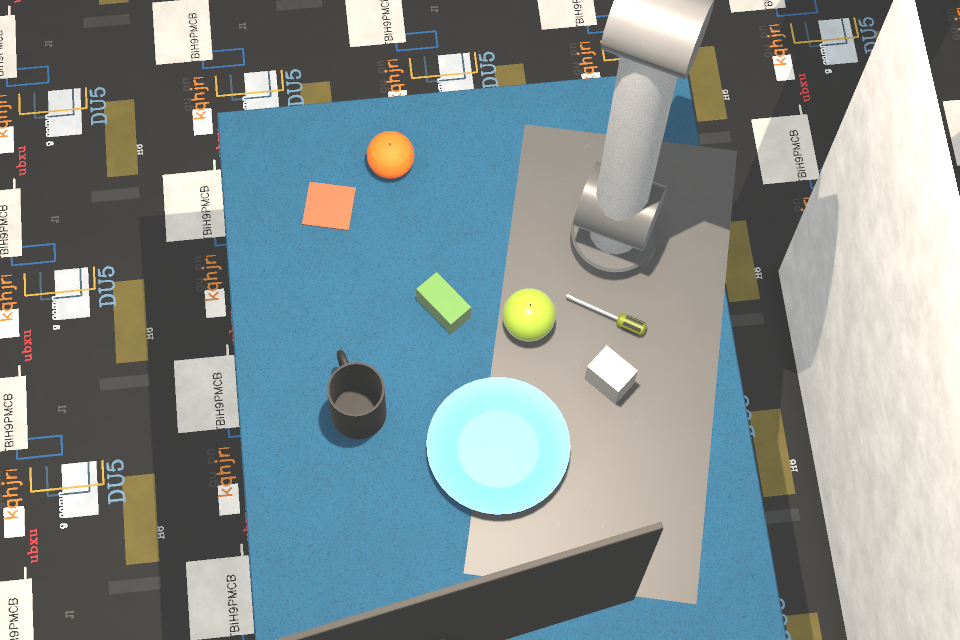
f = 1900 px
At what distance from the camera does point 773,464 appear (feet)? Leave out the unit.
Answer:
11.8
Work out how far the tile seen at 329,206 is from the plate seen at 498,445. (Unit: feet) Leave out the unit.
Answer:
1.4
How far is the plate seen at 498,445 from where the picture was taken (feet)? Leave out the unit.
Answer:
8.7
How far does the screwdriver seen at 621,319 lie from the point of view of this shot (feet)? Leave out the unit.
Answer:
8.9
